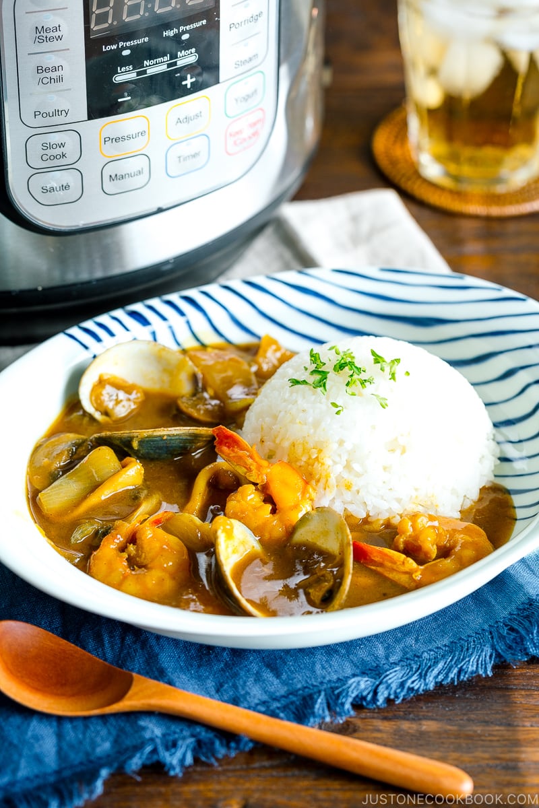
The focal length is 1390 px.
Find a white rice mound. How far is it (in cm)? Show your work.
Location: (375, 435)
Edges: (249, 409), (496, 455)
Span in the image = sqrt((496 - 249)^2 + (455 - 409)^2) = 251 px
True span: about 10.8 cm
Distance from the camera = focal length * true span / span in the image = 1390 * 10.8 / 251 = 59.8 cm
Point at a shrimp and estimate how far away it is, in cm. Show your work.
Location: (425, 550)
Edges: (356, 560), (486, 539)
Span in the image = sqrt((486 - 356)^2 + (560 - 539)^2) = 132 px
True span: about 5.3 cm
Distance from the camera = focal length * true span / span in the image = 1390 * 5.3 / 132 = 55.8 cm
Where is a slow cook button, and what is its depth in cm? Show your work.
Location: (53, 149)
Edges: (25, 154), (80, 143)
Span in the image = sqrt((80 - 25)^2 + (154 - 143)^2) = 56 px
True span: about 2.4 cm
Distance from the camera = focal length * true span / span in the image = 1390 * 2.4 / 56 = 59.6 cm
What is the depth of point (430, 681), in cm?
52.7
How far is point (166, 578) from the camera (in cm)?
53.6
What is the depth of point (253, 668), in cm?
52.9
